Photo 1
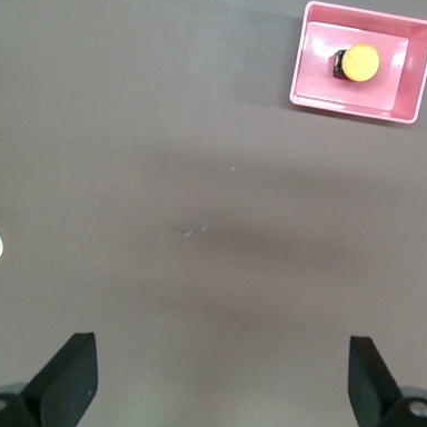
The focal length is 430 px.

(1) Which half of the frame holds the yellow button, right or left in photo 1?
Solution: right
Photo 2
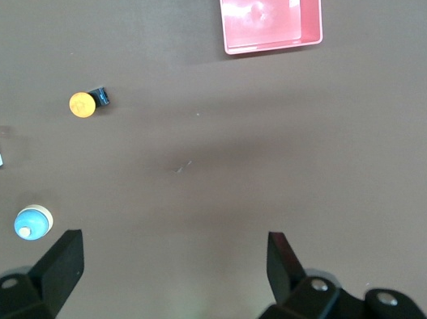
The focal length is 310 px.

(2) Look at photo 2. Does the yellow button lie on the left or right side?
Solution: left
